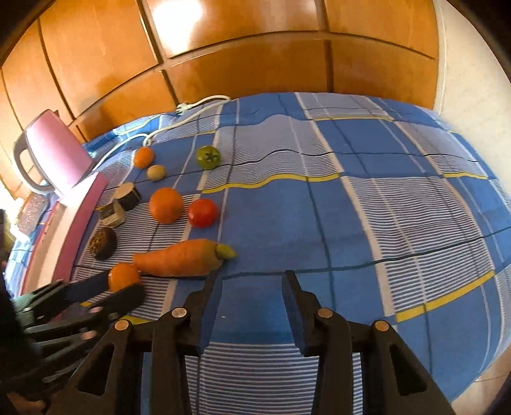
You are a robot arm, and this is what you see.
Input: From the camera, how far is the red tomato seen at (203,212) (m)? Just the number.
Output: 0.179
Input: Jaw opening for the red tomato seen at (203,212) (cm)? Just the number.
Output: 2.9
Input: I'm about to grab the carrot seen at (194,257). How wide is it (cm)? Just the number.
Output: 2.8
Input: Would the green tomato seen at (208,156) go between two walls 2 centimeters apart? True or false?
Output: False
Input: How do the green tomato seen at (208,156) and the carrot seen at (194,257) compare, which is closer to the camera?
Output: carrot
